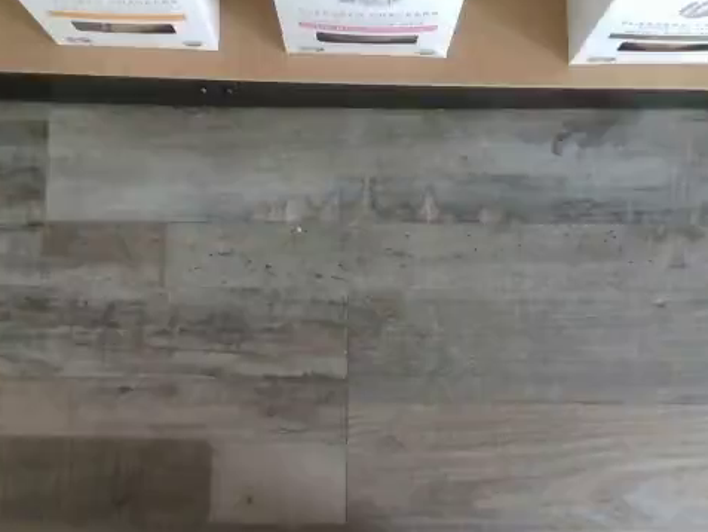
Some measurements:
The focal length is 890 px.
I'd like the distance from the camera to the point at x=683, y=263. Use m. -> 0.72
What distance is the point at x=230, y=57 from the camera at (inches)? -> 26
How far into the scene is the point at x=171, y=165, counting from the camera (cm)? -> 73
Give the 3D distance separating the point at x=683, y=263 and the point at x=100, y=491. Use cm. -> 50
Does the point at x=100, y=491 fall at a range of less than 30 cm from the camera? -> no
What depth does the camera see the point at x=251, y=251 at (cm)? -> 72
